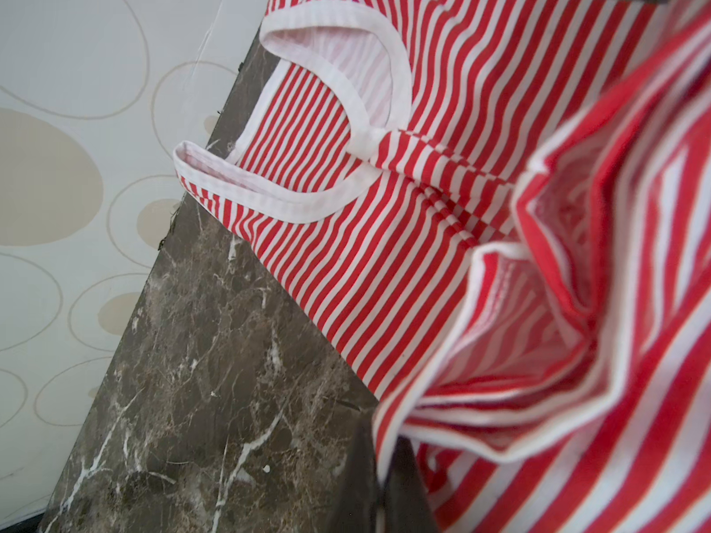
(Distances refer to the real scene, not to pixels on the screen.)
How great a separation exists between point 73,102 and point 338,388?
0.291 m

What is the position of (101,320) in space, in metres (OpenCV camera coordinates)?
(-0.278, 0.056, 0.353)

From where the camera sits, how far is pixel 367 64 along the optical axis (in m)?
0.189

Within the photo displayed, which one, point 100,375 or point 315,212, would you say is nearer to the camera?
point 315,212

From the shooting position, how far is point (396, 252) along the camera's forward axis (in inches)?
6.32

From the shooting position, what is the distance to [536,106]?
0.132 meters

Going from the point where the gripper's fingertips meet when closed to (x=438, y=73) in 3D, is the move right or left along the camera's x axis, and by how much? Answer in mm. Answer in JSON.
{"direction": "right", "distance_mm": 39}

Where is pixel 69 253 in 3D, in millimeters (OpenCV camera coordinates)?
(-266, -12, 304)

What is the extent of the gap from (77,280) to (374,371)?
0.328 meters

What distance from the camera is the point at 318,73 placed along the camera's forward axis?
208 millimetres

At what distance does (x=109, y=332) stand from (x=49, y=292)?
0.073 m

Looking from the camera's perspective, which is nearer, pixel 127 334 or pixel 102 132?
pixel 102 132

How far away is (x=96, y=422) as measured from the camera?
1.129 feet

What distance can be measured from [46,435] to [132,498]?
0.606 feet

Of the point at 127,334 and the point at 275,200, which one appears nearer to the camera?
the point at 275,200

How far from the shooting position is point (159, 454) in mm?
273

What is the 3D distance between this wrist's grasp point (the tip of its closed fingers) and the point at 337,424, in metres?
0.092

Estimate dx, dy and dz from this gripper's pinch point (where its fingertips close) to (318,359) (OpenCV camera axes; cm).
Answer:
(-3.0, 0.3, 9.6)

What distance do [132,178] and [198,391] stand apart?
0.654 feet

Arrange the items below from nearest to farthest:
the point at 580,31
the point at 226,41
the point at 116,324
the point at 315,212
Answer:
1. the point at 580,31
2. the point at 315,212
3. the point at 226,41
4. the point at 116,324

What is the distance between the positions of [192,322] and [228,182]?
12.2 cm

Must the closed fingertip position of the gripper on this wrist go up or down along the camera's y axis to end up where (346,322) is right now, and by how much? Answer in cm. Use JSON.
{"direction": "up", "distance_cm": 2.1}

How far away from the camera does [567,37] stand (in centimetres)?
12.8

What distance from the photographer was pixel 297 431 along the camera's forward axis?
19.3cm

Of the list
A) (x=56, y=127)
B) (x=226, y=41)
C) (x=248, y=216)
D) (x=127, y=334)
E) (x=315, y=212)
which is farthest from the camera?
(x=127, y=334)

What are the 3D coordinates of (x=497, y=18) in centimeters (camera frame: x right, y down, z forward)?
(7.2, -11.7, 14.6)

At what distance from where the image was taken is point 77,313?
335 millimetres
